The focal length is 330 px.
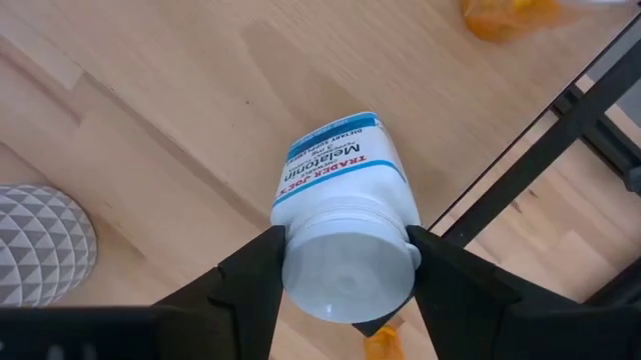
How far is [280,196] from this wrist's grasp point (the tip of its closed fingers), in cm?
2.8

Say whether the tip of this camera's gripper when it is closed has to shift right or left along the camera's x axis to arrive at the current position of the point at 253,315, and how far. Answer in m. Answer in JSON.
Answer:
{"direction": "left", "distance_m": 0.024}

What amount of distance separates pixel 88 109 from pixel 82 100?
0.034 feet

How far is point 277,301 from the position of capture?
0.093m

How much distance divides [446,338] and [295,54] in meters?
0.140

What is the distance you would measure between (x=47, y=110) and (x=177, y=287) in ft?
0.749

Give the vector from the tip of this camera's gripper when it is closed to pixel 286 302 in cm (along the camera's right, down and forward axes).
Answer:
(-4.4, 11.3, 24.7)

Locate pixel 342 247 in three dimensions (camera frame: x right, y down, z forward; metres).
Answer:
(0.007, 0.018, 0.088)

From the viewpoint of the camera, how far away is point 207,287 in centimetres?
6.5

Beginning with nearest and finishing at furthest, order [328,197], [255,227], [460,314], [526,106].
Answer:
[460,314]
[328,197]
[526,106]
[255,227]

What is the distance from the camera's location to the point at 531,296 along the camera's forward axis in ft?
0.202

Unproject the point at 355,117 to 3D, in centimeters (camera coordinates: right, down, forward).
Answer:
(1.7, -2.9, 14.6)

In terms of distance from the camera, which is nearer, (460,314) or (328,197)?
(460,314)

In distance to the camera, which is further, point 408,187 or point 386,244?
point 408,187

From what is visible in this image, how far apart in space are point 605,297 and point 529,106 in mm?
290

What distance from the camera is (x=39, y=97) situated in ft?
1.080

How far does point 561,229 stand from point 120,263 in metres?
0.464

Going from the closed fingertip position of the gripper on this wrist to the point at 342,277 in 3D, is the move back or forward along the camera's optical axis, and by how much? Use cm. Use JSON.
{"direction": "back", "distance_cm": 1.8}

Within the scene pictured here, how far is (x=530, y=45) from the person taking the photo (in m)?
0.157

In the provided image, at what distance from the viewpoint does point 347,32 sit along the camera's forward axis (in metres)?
0.161

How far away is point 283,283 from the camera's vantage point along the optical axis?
9.3 centimetres

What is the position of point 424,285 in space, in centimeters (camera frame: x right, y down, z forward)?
(3.0, 2.9, 9.2)

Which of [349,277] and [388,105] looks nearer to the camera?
[349,277]

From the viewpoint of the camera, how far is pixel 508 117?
0.164m

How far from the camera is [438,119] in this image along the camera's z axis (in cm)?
16.6

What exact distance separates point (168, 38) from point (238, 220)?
0.209 m

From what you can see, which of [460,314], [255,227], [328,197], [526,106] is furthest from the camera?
[255,227]
